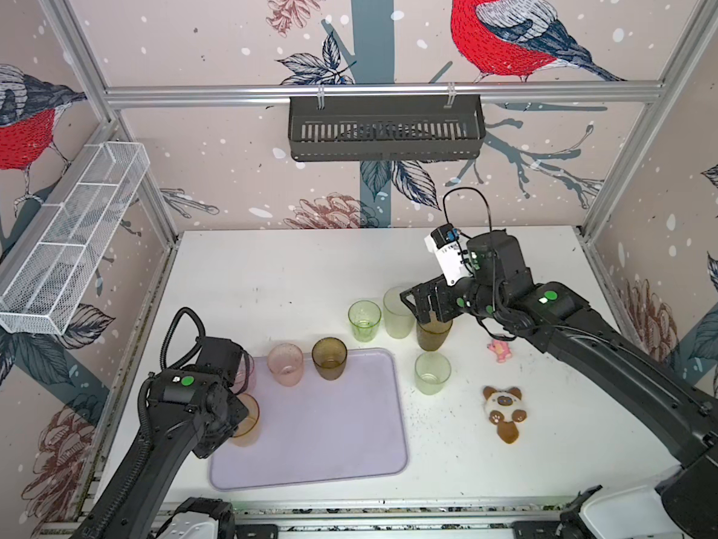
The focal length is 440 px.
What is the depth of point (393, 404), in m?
0.905
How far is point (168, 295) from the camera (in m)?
1.100
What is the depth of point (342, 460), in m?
0.834
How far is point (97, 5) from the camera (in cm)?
82.1
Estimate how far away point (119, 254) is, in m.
1.038
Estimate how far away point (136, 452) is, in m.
0.481
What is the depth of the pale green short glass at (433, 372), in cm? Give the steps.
True span ≈ 9.4 cm
Edges: (433, 350), (433, 395)
Span in the image = 395 − 350 = 45 px
Depth = focal length × true span / span in the image = 440 × 9.4 / 45 = 91.9 cm
